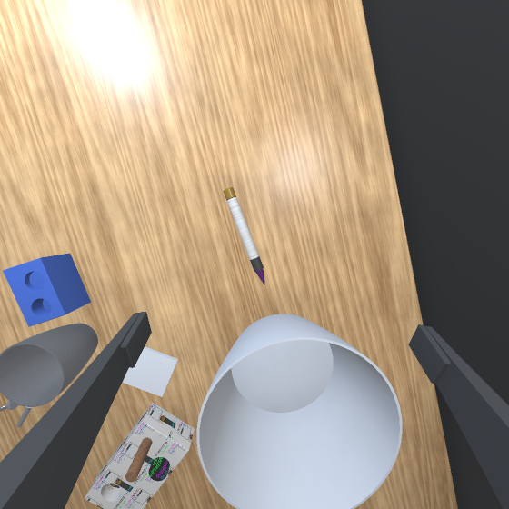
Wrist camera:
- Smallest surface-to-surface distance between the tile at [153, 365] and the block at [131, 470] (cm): 1.8
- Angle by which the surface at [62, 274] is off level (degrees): 90
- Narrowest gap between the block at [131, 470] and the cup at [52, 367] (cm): 10.8
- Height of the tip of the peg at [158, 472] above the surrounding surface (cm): 1.1
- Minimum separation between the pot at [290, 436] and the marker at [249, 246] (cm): 4.7
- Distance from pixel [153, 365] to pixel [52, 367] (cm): 13.0
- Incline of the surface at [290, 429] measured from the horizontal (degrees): 78
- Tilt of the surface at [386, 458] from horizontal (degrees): 83
